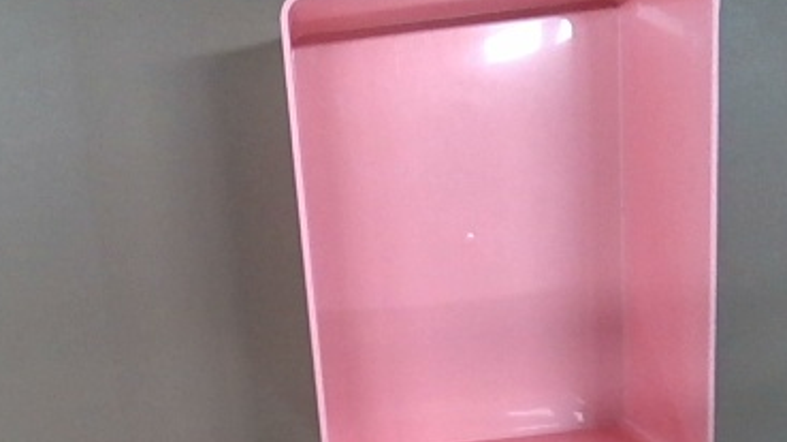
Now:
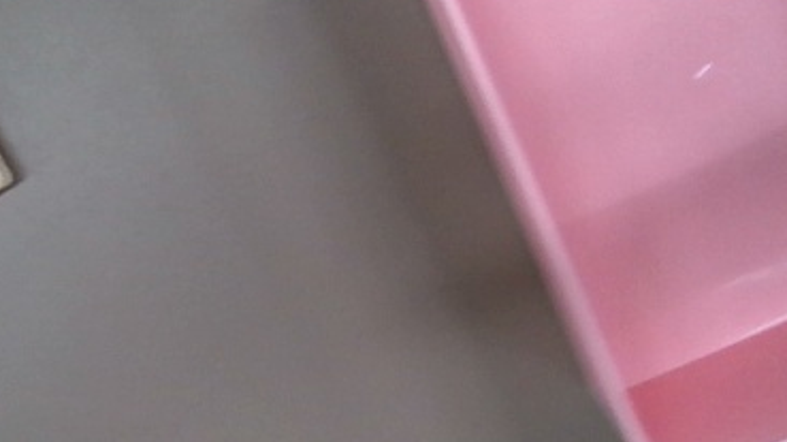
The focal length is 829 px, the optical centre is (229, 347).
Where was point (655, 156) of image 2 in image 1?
[420, 285]
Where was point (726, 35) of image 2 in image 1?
[492, 216]
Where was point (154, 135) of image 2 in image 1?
[55, 126]
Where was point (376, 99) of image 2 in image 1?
[234, 165]
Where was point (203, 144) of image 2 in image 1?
[91, 148]
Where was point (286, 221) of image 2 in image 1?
[135, 232]
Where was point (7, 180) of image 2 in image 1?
out of view
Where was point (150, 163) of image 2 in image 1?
[44, 146]
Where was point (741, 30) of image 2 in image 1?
[503, 217]
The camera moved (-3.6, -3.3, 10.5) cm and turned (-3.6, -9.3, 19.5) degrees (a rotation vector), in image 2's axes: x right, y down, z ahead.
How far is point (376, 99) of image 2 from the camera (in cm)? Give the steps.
Match in image 1: (234, 165)
Lens distortion: small
Corrected for the turn = (234, 165) rotated by (3.6, 9.3, -19.5) degrees = (296, 95)
Shift in x = 296 - 376 = -80 px
Pixels from centre = 296 - 229 = 67 px
Depth = (focal length * move right - pixels from centre * move ahead) / shift = (829 * (-3.6) - 67 * 10.5) / (-80) = (-2984.4 - 703.5) / (-80) = -3687.9 / (-80) = 46.1 cm
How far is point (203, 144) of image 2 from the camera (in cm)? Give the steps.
Match in image 1: (91, 148)
Lens distortion: small
Corrected for the turn = (91, 148) rotated by (3.6, 9.3, -19.5) degrees = (157, 133)
Shift in x = 157 - 203 = -46 px
Pixels from centre = 157 - 229 = -72 px
Depth = (focal length * move right - pixels from centre * move ahead) / shift = (829 * (-3.6) - (-72) * 10.5) / (-46) = (-2984.4 - (-756)) / (-46) = -2228.4 / (-46) = 48.4 cm
